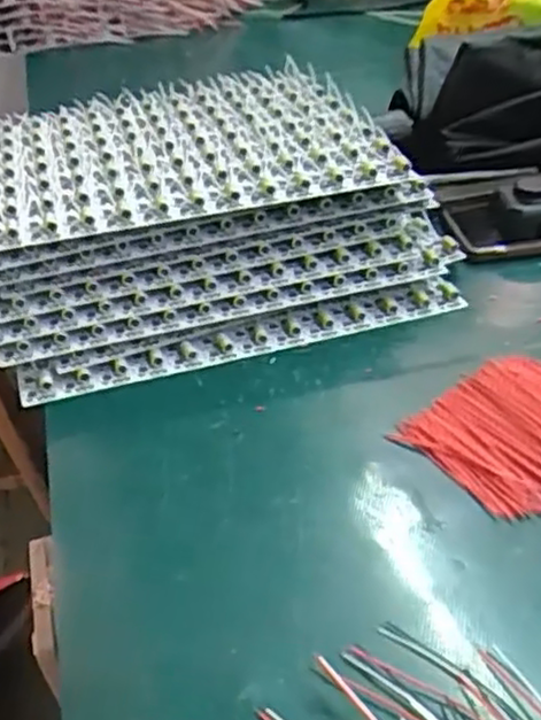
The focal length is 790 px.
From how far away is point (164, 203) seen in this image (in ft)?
1.636

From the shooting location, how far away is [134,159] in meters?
0.567

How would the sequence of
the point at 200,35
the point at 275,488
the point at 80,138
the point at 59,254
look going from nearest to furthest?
the point at 275,488
the point at 59,254
the point at 80,138
the point at 200,35

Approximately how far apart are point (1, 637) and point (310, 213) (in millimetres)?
439

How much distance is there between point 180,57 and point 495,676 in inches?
37.32

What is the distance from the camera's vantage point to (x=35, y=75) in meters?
1.101

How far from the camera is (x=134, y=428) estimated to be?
0.448 metres

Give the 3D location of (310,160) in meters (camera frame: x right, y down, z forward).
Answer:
(0.026, -0.129, 0.544)

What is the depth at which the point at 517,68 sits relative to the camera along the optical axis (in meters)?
0.642

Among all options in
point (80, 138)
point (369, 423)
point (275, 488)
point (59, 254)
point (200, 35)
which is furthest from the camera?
point (200, 35)

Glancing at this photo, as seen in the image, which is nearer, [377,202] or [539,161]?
[377,202]

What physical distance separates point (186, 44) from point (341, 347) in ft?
2.363

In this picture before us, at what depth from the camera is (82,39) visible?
1099 mm

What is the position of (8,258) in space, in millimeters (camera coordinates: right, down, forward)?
(-154, -58, 476)

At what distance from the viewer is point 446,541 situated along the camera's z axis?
1.201 ft

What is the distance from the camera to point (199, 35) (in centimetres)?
108.0

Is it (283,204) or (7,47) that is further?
(7,47)

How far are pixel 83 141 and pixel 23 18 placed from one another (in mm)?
574

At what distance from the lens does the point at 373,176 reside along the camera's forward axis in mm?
517

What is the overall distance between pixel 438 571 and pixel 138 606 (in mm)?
135

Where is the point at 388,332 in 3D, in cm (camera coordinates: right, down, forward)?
(7.4, -1.6, 50.8)

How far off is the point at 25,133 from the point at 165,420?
299 mm

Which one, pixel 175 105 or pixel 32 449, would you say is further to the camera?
pixel 32 449
